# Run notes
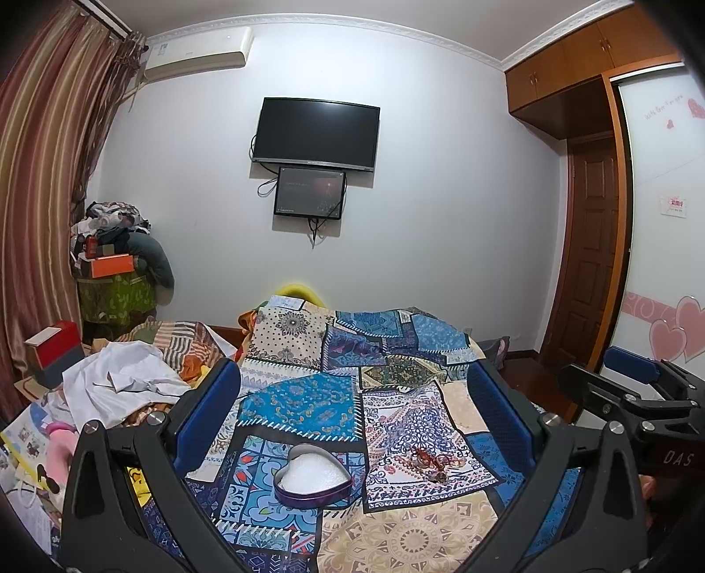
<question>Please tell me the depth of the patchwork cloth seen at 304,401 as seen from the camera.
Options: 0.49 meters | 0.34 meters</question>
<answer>0.49 meters</answer>
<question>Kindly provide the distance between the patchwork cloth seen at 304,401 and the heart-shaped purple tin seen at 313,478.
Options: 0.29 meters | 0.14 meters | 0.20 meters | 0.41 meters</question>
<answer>0.20 meters</answer>
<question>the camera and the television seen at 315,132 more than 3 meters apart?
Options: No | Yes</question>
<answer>No</answer>
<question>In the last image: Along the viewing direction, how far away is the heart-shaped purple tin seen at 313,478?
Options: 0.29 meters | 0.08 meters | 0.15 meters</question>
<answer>0.29 meters</answer>
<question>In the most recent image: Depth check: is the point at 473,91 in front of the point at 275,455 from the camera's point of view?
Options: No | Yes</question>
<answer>No</answer>
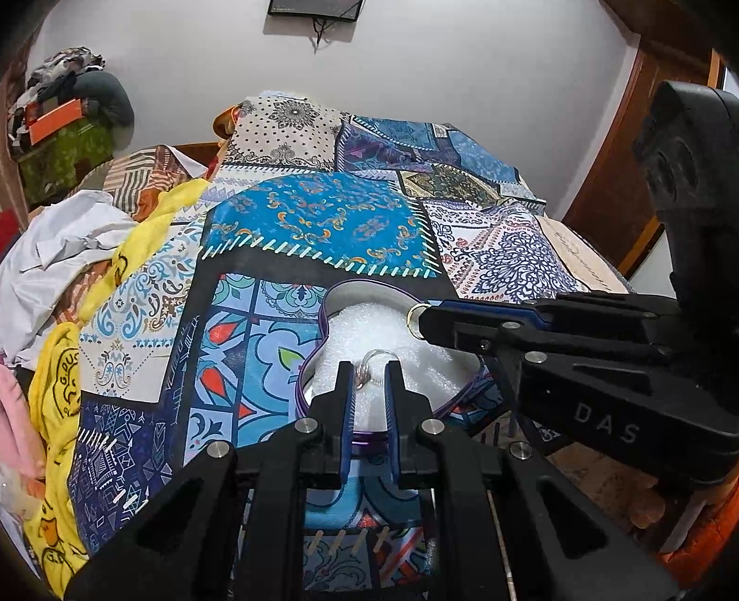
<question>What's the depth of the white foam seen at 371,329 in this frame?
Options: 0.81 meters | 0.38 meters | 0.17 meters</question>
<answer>0.17 meters</answer>
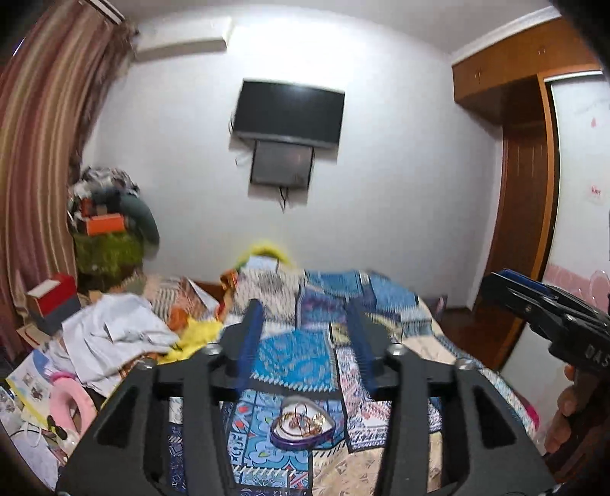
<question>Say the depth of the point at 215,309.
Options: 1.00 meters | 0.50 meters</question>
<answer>1.00 meters</answer>
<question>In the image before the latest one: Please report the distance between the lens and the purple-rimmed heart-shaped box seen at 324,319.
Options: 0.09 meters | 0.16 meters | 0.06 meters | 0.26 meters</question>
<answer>0.16 meters</answer>
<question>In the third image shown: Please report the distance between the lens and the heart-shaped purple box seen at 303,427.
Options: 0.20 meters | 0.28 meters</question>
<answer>0.28 meters</answer>
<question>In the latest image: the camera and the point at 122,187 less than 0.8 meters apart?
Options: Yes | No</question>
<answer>No</answer>
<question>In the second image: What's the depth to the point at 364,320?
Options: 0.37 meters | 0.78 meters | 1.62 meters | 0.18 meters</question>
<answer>0.18 meters</answer>
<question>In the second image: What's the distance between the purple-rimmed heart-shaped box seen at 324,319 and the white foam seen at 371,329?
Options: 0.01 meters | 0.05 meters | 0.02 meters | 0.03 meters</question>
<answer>0.03 meters</answer>
